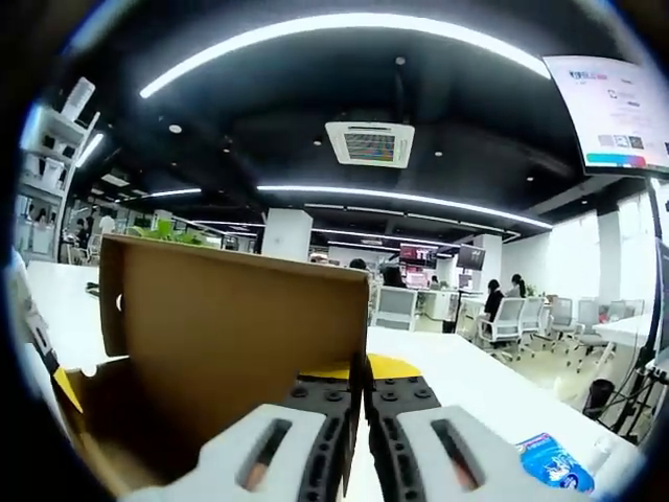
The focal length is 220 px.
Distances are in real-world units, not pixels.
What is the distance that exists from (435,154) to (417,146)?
27.3 cm

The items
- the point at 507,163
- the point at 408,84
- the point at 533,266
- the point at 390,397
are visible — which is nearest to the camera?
the point at 390,397

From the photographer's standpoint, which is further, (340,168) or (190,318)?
(340,168)

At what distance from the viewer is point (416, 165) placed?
3.043 metres

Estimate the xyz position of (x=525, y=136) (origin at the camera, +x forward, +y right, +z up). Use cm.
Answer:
(176.6, 209.3, 143.9)

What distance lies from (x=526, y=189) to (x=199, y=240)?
14.499 feet

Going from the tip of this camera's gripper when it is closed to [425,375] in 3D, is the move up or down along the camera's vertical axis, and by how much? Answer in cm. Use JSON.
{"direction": "down", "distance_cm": 26.0}

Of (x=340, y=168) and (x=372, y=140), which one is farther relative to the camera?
(x=340, y=168)

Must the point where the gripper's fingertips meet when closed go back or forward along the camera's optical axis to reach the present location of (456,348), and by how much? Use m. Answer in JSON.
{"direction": "forward", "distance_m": 0.606}

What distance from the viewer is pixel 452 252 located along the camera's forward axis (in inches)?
207.27

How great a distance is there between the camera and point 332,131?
2196 millimetres

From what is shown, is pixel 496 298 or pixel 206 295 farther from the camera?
pixel 496 298

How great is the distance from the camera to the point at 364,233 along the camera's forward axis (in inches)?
200.23

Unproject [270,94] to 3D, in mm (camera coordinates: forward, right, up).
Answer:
(1801, -900, 1740)

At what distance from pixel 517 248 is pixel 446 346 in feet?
17.940

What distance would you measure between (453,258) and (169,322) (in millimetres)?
5686

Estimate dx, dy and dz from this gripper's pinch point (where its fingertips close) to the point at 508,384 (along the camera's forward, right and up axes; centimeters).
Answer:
(26.0, 39.0, -27.9)

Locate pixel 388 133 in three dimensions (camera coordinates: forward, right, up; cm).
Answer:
(212.0, 38.3, 132.1)

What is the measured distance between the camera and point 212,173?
11.466ft

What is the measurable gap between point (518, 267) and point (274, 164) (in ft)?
19.461

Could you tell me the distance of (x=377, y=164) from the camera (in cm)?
285.5

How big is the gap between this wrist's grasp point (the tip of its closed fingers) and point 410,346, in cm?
71.7

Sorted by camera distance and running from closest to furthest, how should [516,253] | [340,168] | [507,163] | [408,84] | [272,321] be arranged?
1. [272,321]
2. [408,84]
3. [507,163]
4. [340,168]
5. [516,253]

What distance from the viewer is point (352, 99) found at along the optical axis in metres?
1.909

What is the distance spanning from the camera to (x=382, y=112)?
6.742 feet

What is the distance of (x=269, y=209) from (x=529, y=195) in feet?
19.056

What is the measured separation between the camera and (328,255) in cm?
519.8
